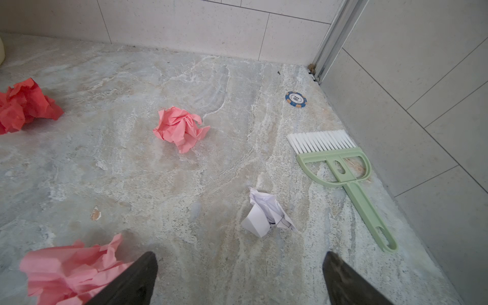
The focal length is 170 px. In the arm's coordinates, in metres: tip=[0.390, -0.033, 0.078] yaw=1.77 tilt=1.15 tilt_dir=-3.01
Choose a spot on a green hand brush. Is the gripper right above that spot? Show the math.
Green hand brush: pixel (329, 146)
Going straight down, the gripper lands at: (221, 280)
Offset right in the picture ≈ 0.156 m
Offset up in the picture ≈ 0.162 m
Picture right, in the arm's axes = (cos(yaw), sin(yaw)) = (cos(1.77), sin(1.77)) = (-0.198, 0.980)
Picture up, in the arm's axes = (-sin(yaw), cos(yaw)) = (-0.980, -0.198)
Move = offset right * picture right + offset up * picture up = 0.156 * (-0.198, 0.980) + 0.162 * (-0.980, -0.198) = (-0.190, 0.121) m
New position = tip + move = (0.390, -0.033) + (-0.190, 0.121) = (0.200, 0.088) m
Length of the move = sqrt((-0.190)^2 + 0.121^2) = 0.225 m
Lined up (within 0.02 m)? 0.225 >= 0.02, so no
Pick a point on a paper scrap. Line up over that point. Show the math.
Paper scrap: pixel (267, 214)
Going straight down, the gripper lands at: (221, 280)
Offset right in the picture ≈ 0.041 m
Offset up in the picture ≈ 0.051 m
Picture right, in the arm's axes = (cos(yaw), sin(yaw)) = (cos(1.77), sin(1.77)) = (-0.198, 0.980)
Picture up, in the arm's axes = (-sin(yaw), cos(yaw)) = (-0.980, -0.198)
Move = offset right * picture right + offset up * picture up = 0.041 * (-0.198, 0.980) + 0.051 * (-0.980, -0.198) = (-0.058, 0.030) m
New position = tip + move = (0.390, -0.033) + (-0.058, 0.030) = (0.332, -0.003) m
Length of the move = sqrt((-0.058)^2 + 0.030^2) = 0.065 m
Lined up before the move (within 0.02 m)? 0.065 >= 0.02, so no
